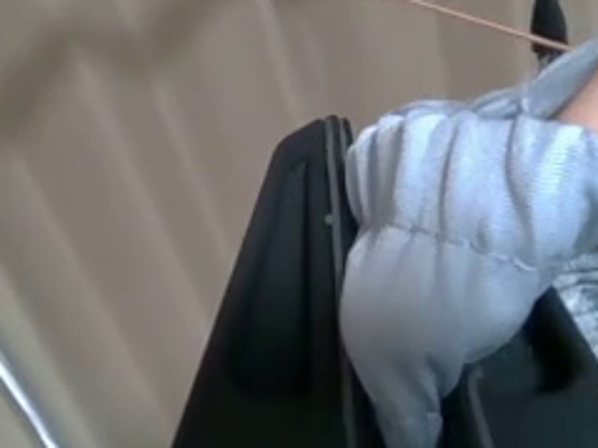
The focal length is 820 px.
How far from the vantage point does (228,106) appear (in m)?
0.808

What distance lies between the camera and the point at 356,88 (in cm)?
89.2

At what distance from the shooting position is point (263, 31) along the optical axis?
2.627ft

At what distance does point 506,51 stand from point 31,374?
678mm

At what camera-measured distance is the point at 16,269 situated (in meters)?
0.743

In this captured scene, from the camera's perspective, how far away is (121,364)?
33.16 inches

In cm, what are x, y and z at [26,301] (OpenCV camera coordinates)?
(-25.3, 7.1, 75.9)

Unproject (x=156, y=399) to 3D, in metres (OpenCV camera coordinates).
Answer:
(-0.154, 0.188, 0.890)

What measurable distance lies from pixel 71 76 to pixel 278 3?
223mm

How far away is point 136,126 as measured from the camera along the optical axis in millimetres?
757

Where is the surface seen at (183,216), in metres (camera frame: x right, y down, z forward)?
(-0.116, -0.010, 0.825)

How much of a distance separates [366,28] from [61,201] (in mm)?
374

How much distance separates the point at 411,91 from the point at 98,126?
1.242ft

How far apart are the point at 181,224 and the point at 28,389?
21.5 centimetres

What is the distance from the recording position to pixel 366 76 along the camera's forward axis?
0.893 meters

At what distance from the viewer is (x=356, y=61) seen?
881mm

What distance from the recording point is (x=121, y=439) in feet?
2.878
